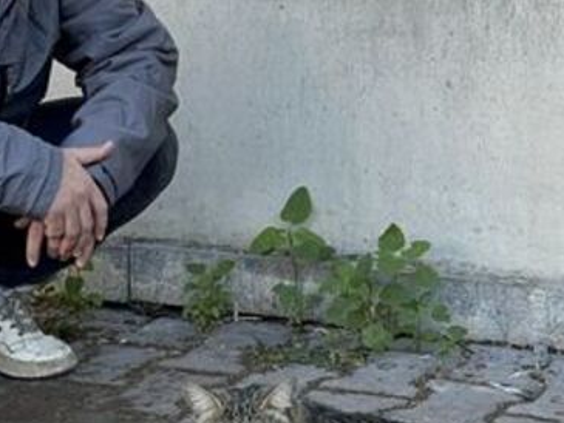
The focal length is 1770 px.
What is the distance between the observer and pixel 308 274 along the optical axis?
16.3 ft

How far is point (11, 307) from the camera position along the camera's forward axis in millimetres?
4674

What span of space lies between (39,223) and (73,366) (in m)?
0.74

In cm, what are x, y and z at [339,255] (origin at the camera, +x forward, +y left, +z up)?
(494, -16, -12)

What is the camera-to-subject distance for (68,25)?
4443 mm

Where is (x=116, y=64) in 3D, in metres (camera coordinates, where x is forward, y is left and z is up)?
(4.43, 0.41, 0.37)

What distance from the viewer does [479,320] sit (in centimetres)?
476

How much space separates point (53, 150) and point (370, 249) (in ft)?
3.92

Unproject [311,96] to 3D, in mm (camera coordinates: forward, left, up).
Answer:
(4886, -80, 317)

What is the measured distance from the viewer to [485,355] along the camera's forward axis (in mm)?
4683

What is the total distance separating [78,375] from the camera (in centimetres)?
461

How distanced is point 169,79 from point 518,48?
2.99 ft

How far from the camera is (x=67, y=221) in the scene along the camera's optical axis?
158 inches

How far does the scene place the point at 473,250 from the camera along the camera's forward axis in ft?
15.7

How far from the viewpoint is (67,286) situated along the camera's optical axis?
17.1 ft
